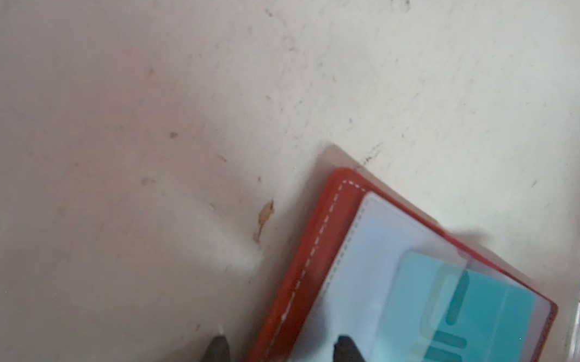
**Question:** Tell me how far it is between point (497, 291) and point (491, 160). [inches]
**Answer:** ~1.8 in

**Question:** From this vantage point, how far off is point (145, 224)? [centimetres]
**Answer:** About 8.3 cm.

